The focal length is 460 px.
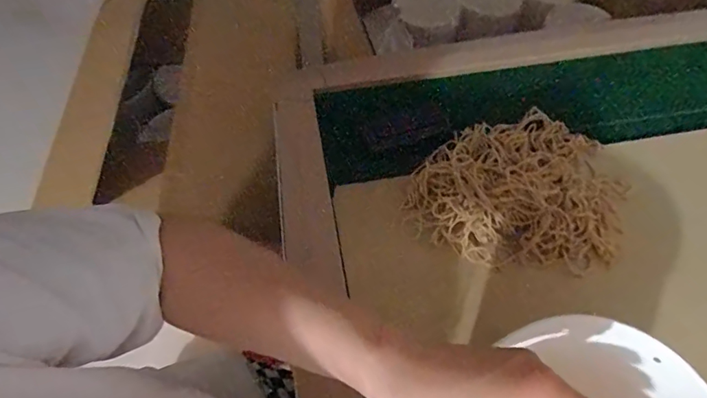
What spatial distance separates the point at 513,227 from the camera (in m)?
0.448

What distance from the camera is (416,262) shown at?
460mm

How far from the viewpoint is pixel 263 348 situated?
15.95 inches

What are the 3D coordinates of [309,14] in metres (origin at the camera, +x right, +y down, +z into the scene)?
(-0.039, -0.164, 0.395)

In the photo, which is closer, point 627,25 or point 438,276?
point 438,276

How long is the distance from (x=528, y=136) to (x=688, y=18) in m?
0.343

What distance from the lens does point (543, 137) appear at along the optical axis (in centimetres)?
50.2

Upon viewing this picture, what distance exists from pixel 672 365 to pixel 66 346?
0.367 metres

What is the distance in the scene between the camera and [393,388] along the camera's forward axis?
23.1 cm

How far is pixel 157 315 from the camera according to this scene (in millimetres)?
317

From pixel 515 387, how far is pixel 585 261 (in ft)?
0.915

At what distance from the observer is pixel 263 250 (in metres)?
0.388

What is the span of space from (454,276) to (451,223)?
0.053 metres

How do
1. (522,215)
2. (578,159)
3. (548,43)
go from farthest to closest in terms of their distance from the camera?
(548,43) → (578,159) → (522,215)

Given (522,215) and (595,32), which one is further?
(595,32)

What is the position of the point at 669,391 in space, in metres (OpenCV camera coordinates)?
(0.209, 0.127, 0.313)

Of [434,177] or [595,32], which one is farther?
[595,32]

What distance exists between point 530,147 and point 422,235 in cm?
15.1

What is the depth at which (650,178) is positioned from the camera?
1.622 ft

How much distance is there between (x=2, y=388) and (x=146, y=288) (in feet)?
0.328

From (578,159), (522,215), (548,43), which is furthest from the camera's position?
(548,43)

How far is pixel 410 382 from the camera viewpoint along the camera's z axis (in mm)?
229

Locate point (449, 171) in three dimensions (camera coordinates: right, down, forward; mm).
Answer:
(97, -29, 462)
